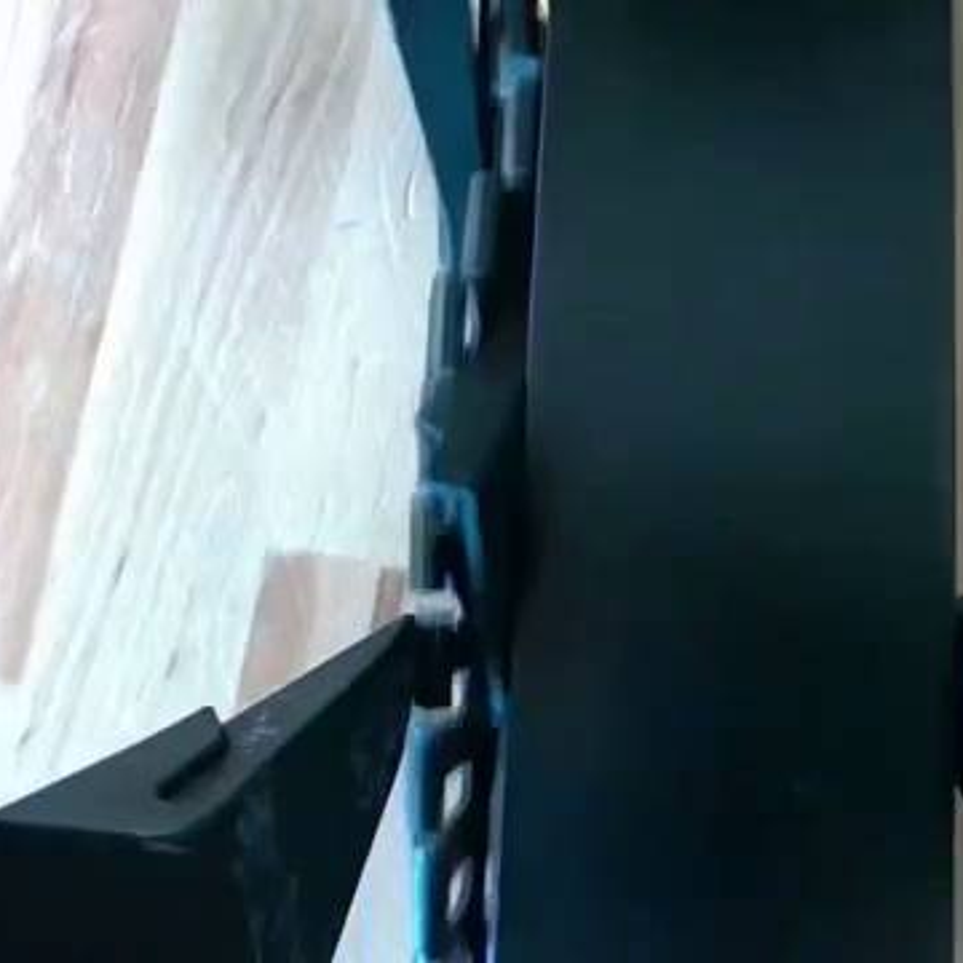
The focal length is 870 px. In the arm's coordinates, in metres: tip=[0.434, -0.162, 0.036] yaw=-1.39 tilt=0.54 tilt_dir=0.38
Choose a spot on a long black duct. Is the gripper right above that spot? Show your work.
Long black duct: pixel (734, 402)
Where the gripper would land: (672, 639)
Error right in the picture ~ 0.008 m
Error up in the picture ~ 0.027 m
Picture right, in the arm's axes = (cos(yaw), sin(yaw)) = (cos(-1.39), sin(-1.39)) = (0.180, -0.984)
Picture up, in the arm's axes = (-sin(yaw), cos(yaw)) = (0.984, 0.180)
Move = error right * picture right + error up * picture up = 0.008 * (0.180, -0.984) + 0.027 * (0.984, 0.180) = (0.028, -0.003) m
Target = tip + move = (0.434, -0.162) + (0.028, -0.003) = (0.462, -0.165) m
Distance to move = sqrt(0.028**2 + (-0.003)**2) = 0.028 m
Lined up (within 0.02 m)? 0.028 >= 0.02, so no
